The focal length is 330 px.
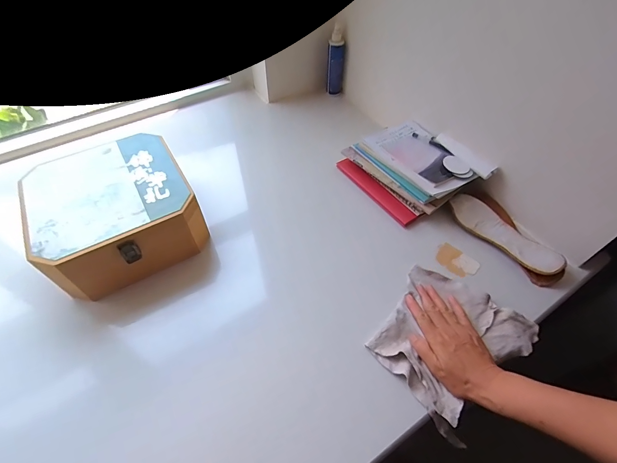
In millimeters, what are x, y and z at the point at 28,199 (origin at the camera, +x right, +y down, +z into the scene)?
(-446, -52, 527)

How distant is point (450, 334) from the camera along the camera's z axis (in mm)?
469

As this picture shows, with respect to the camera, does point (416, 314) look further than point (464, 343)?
Yes

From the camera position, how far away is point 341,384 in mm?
1236

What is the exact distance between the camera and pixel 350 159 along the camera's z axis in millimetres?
703

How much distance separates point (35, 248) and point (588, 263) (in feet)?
2.946

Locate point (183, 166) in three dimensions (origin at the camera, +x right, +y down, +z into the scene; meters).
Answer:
(-0.376, -0.197, 1.000)

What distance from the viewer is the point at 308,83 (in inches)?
36.07

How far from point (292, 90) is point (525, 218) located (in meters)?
0.666

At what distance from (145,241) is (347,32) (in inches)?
26.78

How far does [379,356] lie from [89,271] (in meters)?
0.445

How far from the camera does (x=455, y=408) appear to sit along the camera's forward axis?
1.425ft

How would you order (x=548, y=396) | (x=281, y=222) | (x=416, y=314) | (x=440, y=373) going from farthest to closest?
(x=281, y=222)
(x=416, y=314)
(x=440, y=373)
(x=548, y=396)

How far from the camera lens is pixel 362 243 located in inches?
43.84

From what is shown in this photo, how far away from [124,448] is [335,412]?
762mm

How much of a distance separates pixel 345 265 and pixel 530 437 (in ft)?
2.573

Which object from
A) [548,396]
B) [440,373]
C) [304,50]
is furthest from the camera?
[304,50]

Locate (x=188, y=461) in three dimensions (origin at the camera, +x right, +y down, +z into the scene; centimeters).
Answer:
(-42.8, 82.3, 118.5)

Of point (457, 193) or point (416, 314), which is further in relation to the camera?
point (457, 193)

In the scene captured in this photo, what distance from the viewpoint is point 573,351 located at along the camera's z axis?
3.945 ft

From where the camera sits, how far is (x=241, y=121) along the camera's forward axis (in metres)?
0.990

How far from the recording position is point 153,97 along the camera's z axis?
90.5 centimetres

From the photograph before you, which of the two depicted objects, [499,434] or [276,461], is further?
[276,461]
